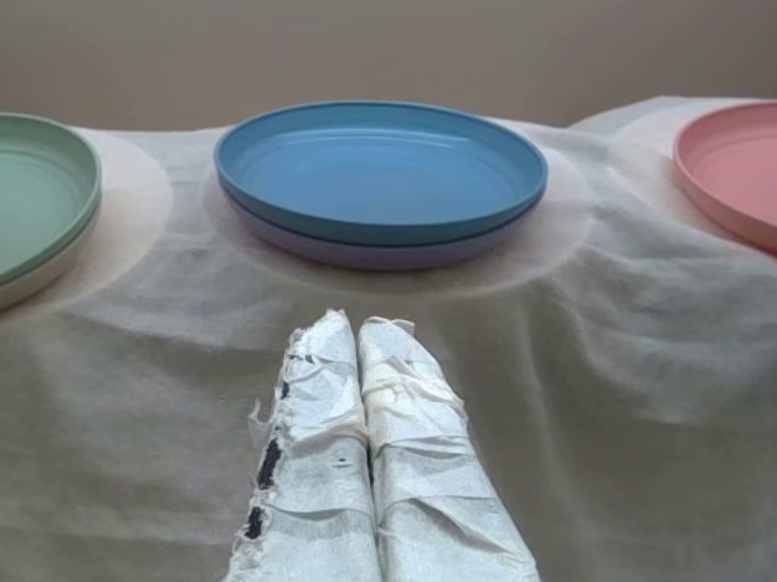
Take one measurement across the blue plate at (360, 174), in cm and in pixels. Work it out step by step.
Actual size ≈ 19.4 cm
Edge pixels: (219, 174), (546, 174)
Apparent size = 546 - 219 = 327 px
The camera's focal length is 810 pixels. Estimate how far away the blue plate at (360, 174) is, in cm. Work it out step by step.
Distance from the camera = focal length * actual size / apparent size = 810 * 19.4 / 327 = 48.1 cm
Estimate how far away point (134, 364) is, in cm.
41.1
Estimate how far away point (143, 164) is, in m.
0.54
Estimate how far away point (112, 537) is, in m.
0.43
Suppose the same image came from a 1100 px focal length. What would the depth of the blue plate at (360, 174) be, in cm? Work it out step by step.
Distance from the camera = focal length * actual size / apparent size = 1100 * 19.4 / 327 = 65.3 cm
